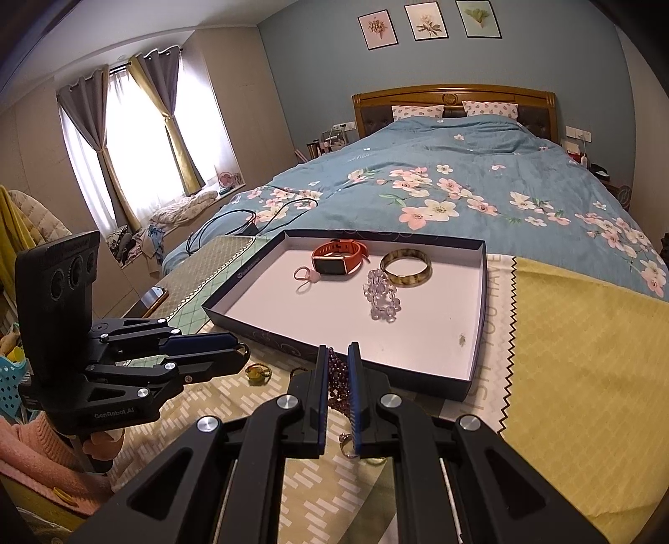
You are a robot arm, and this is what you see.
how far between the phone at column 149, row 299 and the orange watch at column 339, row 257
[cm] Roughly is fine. That's roughly 37cm.
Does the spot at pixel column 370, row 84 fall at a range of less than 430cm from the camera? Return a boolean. true
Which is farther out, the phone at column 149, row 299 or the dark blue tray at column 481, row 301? Probably the phone.
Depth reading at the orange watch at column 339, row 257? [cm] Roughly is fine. Roughly 31cm.
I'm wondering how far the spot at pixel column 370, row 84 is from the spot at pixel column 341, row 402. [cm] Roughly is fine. Around 259cm.
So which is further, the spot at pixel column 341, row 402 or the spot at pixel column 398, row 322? That's the spot at pixel column 398, row 322.
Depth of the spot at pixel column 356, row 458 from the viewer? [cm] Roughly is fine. It's 15cm away.
